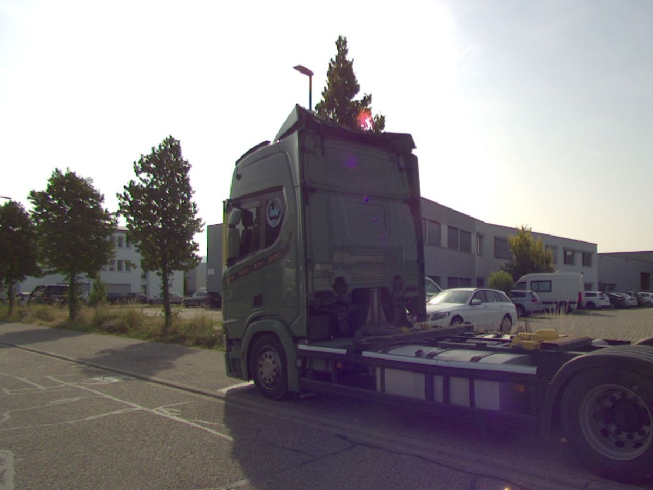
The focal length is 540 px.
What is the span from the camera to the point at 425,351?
5806 millimetres

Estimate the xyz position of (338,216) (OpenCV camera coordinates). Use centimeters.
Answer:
(18, -37, 741)

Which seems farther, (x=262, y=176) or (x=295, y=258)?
(x=262, y=176)

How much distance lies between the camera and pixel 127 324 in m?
18.7

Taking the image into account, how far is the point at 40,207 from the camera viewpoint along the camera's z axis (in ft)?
72.8

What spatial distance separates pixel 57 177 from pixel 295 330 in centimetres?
1908

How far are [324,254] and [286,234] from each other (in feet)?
1.78

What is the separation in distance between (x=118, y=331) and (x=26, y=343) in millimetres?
2528

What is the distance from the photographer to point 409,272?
831cm

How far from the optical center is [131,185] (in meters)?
17.3

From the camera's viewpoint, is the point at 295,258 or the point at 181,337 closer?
the point at 295,258

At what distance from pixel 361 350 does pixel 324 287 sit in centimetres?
120

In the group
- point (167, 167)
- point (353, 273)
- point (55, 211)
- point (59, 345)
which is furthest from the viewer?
point (55, 211)

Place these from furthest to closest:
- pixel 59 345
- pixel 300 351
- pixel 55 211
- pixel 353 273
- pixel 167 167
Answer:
pixel 55 211, pixel 167 167, pixel 59 345, pixel 353 273, pixel 300 351

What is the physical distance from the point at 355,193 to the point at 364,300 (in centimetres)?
176

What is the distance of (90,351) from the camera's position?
14167mm

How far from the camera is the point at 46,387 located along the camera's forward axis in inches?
363

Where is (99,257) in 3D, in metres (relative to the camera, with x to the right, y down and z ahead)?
(-8.71, 0.50, 22.24)

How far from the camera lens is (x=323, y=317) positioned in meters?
7.06

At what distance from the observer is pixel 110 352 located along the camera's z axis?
13778 mm

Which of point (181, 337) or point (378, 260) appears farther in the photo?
point (181, 337)

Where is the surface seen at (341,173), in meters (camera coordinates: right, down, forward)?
(0.23, -0.97, 7.64)

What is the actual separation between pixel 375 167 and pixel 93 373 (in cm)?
673
